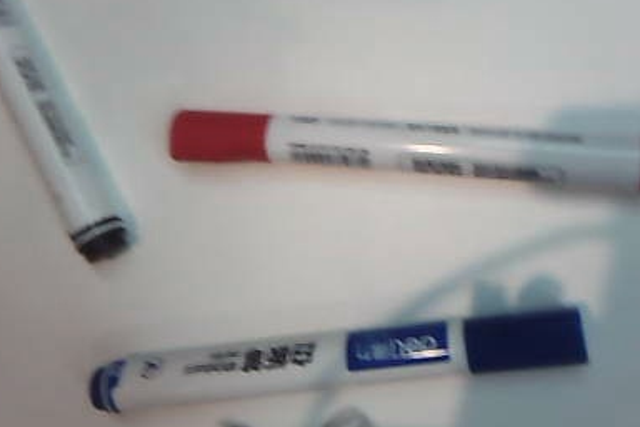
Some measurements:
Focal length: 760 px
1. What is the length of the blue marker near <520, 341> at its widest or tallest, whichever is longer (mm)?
143 millimeters.
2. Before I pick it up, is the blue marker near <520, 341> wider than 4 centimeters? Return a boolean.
False
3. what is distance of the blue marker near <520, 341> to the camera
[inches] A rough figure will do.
8 inches.
